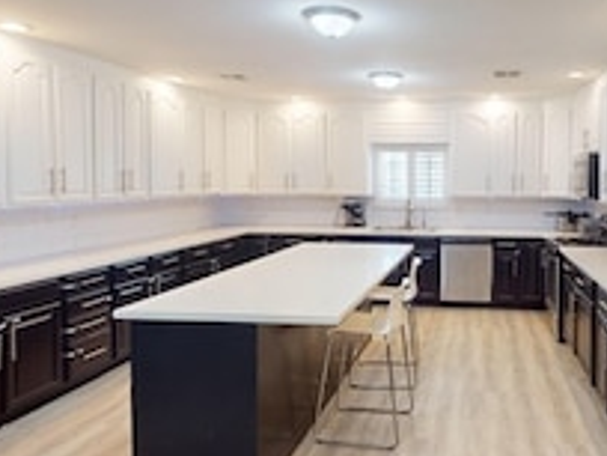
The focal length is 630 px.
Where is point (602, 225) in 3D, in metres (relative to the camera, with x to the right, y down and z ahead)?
(2.79, -0.04, 5.33)

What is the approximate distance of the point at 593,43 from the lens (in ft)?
12.9

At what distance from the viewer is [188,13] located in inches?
148

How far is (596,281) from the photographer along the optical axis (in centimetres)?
352

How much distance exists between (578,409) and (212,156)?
4.69 metres

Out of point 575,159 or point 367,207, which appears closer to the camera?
point 575,159

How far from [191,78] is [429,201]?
293 cm

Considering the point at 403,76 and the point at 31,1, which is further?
the point at 403,76

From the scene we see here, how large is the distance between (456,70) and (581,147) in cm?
177

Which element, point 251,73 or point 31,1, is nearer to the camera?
point 31,1

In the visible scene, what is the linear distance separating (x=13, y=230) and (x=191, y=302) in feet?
7.96

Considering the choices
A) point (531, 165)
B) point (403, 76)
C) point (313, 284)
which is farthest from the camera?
point (531, 165)

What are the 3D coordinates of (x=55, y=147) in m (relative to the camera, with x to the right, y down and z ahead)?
(-1.66, -0.61, 4.97)

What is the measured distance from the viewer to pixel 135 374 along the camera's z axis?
313cm

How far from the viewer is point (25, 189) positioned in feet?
15.4

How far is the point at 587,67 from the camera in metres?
4.77

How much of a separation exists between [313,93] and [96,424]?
13.5ft

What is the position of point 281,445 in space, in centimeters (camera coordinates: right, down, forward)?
(-4, 105, 325)

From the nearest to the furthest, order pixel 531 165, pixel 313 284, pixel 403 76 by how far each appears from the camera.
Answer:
pixel 313 284 → pixel 403 76 → pixel 531 165

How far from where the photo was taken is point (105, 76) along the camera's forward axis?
5525mm

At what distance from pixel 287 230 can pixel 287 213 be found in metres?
0.63

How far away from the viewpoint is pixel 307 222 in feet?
26.1

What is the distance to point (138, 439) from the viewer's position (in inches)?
123
